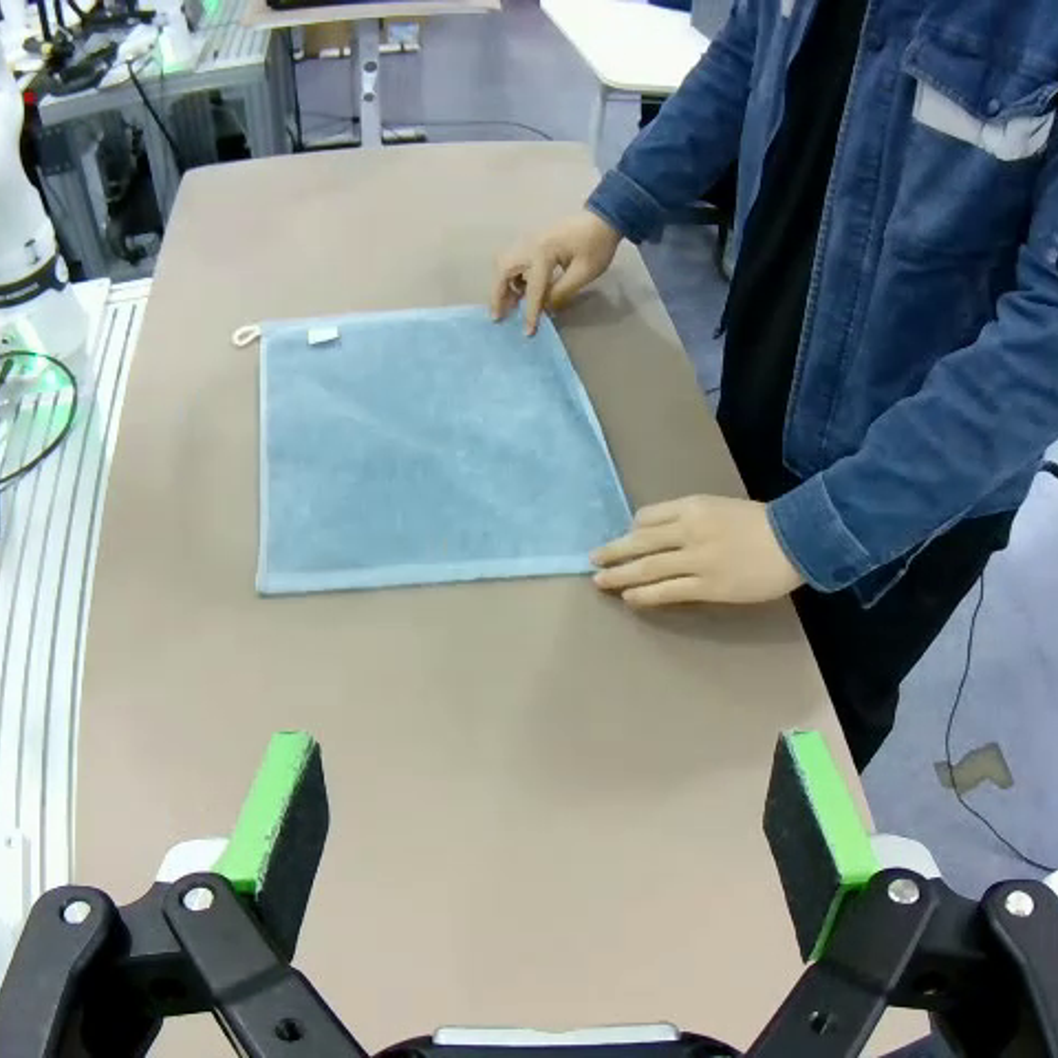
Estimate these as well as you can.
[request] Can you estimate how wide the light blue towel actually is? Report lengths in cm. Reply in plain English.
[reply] About 32.0 cm across.
